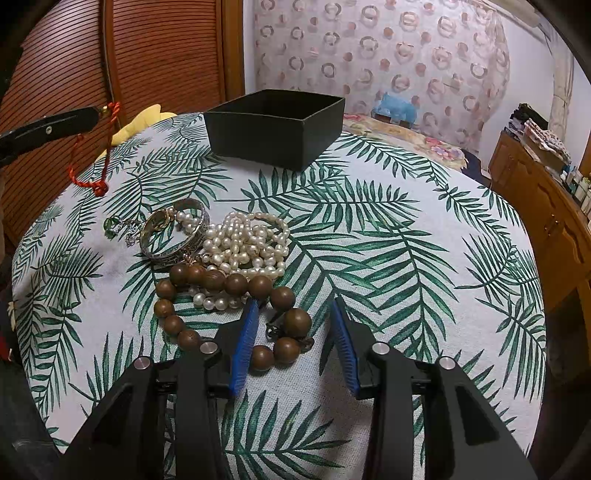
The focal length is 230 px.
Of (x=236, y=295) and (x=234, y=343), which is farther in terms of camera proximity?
(x=236, y=295)

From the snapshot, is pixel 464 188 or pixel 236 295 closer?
pixel 236 295

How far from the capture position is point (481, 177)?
84.3 cm

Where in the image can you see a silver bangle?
(174, 233)

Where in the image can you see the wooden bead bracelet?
[236,284]

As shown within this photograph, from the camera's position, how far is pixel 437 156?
3.055 ft

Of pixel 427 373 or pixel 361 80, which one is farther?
pixel 361 80

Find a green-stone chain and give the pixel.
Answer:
(118, 227)

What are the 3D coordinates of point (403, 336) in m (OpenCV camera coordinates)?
(0.064, 0.051, 0.116)

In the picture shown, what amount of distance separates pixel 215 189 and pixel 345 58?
2022 mm

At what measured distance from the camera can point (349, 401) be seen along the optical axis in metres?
0.094

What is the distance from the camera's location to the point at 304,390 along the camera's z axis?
0.099 meters

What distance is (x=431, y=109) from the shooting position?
1375mm

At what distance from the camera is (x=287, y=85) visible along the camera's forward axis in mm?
1787

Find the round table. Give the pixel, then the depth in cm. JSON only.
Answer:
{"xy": [406, 229], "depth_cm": 17.1}

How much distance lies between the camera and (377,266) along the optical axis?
14.8 centimetres

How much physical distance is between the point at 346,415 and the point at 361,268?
93mm

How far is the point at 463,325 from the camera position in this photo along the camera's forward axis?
0.378 feet

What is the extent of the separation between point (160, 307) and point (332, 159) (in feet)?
0.722

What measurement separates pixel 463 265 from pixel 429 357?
8.6 cm

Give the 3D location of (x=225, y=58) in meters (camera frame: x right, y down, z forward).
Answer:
(-0.421, -1.158, 0.975)
